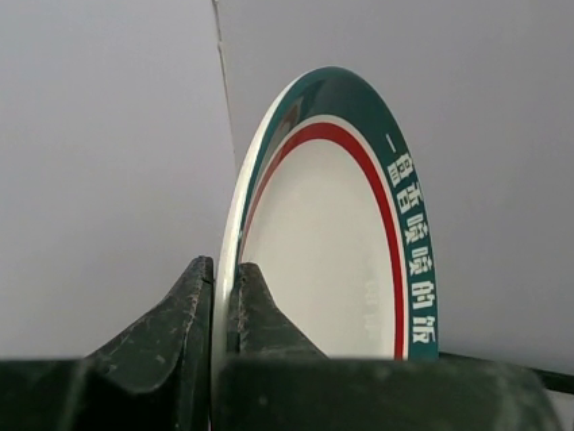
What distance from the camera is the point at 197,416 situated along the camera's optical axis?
0.298ft

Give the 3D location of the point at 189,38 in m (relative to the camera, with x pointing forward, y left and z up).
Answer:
(0.336, 0.063, 0.114)

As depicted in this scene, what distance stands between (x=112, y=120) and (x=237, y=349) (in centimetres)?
22.2

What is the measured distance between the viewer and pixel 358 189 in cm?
22.9

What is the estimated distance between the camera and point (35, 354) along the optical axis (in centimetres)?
24.4

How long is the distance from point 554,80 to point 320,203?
0.205 meters

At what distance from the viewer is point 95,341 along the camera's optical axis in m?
0.283

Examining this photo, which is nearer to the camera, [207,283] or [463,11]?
[207,283]

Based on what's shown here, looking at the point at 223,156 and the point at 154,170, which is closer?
the point at 154,170

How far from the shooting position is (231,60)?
0.373 m

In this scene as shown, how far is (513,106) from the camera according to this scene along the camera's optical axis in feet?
1.110

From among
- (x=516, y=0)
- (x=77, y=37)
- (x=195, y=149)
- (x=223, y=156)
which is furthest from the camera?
(x=223, y=156)

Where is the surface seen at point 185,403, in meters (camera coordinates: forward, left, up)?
(0.077, 0.015, -0.028)

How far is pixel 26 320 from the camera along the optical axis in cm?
23.6

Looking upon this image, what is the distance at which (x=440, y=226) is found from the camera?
0.394 meters

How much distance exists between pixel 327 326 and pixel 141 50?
18.5 centimetres

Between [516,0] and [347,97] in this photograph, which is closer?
[347,97]

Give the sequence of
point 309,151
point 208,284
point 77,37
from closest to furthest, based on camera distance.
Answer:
point 208,284, point 309,151, point 77,37

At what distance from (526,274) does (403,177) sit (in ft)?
0.636

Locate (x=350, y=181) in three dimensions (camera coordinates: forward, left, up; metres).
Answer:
(0.222, -0.026, 0.014)

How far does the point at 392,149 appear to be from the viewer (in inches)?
9.45

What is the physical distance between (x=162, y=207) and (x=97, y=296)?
0.240 feet

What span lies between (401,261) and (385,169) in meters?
0.048
